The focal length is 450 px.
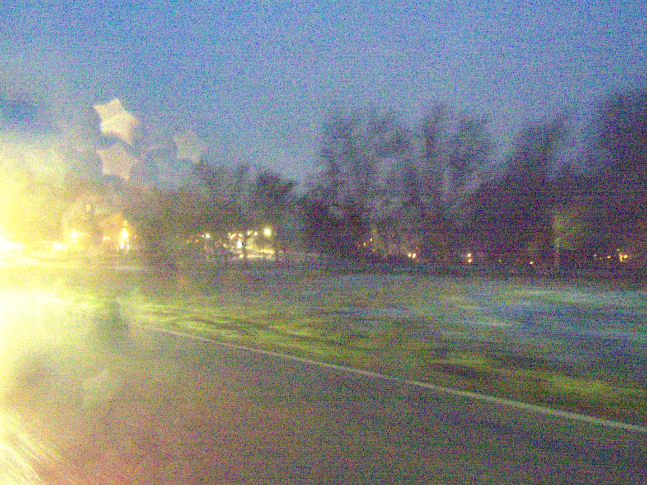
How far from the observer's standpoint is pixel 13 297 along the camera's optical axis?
16212mm

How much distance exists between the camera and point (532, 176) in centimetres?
2454

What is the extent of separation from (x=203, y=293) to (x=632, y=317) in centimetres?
1152

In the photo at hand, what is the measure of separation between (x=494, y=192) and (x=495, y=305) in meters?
18.0

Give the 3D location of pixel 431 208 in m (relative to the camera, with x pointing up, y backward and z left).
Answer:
(1.94, -26.70, -6.38)

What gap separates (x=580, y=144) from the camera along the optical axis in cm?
2519

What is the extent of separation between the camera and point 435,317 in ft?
26.9

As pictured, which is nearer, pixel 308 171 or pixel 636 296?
pixel 636 296

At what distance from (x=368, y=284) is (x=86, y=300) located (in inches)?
353

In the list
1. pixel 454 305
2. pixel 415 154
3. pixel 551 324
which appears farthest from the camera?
pixel 415 154

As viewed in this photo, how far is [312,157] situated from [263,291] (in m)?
15.8

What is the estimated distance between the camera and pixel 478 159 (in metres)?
26.2

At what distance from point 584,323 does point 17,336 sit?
9862mm

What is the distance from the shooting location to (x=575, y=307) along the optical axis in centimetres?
919

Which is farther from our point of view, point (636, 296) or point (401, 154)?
point (401, 154)

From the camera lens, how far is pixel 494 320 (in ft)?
25.4

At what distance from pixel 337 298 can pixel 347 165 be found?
1725 cm

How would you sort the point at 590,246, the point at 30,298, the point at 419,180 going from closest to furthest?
the point at 30,298, the point at 419,180, the point at 590,246

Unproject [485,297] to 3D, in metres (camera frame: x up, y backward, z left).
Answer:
(-1.28, -10.76, -3.87)

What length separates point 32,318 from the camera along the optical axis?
10.5 meters

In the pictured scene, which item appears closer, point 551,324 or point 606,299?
point 551,324

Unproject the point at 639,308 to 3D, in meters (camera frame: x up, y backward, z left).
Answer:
(-1.29, -9.14, -6.40)

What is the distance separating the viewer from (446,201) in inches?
1085
